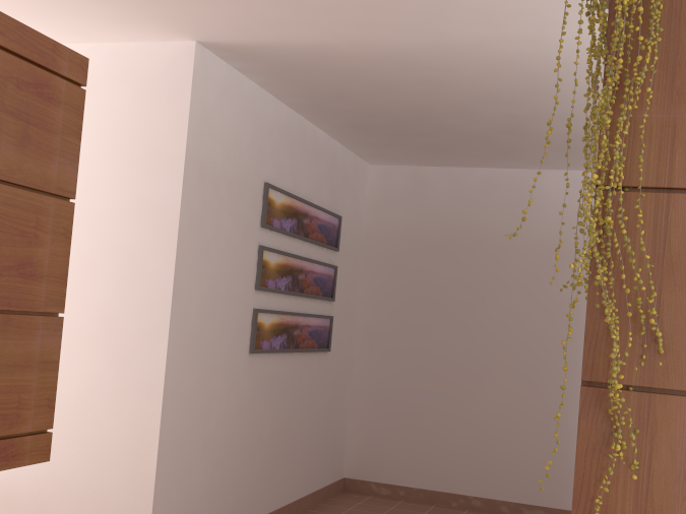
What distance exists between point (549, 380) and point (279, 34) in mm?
3566

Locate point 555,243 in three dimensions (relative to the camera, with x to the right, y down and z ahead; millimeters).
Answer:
(1520, -97, 6512)

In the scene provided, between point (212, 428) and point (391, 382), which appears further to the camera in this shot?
point (391, 382)

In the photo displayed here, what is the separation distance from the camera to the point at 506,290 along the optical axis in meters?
6.58

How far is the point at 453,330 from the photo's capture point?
6666mm

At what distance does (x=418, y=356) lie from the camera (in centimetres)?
673

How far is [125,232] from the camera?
4.14 m

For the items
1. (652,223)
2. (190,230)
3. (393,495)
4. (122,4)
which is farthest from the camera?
(393,495)

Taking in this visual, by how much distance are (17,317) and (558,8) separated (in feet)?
7.24

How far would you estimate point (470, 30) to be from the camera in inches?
145

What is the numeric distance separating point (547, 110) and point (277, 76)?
1.45 m

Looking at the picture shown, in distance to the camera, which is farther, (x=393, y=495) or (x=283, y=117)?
(x=393, y=495)

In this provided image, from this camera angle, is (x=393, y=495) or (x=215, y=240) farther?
(x=393, y=495)

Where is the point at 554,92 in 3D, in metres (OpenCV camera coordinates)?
(1.05, -0.81, 4.52)

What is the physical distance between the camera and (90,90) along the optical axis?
4.26 metres

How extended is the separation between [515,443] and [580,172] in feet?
6.54

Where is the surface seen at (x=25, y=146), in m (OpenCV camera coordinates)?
(-0.86, -0.30, 2.42)

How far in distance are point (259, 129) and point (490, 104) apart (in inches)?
48.8

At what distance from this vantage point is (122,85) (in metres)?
4.22

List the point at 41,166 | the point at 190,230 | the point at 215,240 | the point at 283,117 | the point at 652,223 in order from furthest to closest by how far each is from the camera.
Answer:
1. the point at 283,117
2. the point at 215,240
3. the point at 190,230
4. the point at 41,166
5. the point at 652,223

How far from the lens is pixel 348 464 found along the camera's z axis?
6.80m

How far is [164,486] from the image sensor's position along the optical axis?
4.06 metres

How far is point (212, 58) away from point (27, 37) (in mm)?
1930
